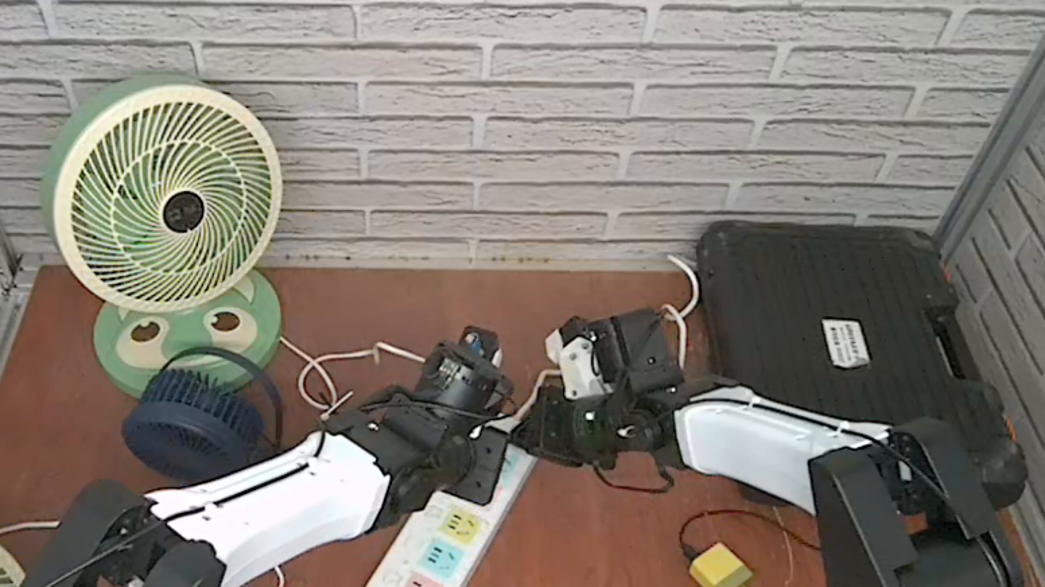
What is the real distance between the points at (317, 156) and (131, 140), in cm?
28.6
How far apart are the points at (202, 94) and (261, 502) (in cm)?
49.8
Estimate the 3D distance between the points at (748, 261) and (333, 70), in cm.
53.0
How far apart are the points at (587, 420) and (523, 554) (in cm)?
16.8
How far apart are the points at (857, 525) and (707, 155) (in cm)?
67.9
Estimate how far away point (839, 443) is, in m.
0.62
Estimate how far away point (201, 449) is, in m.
0.94
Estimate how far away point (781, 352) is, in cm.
105.9
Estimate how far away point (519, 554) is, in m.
0.98
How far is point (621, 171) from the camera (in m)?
1.16
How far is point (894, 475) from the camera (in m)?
0.61
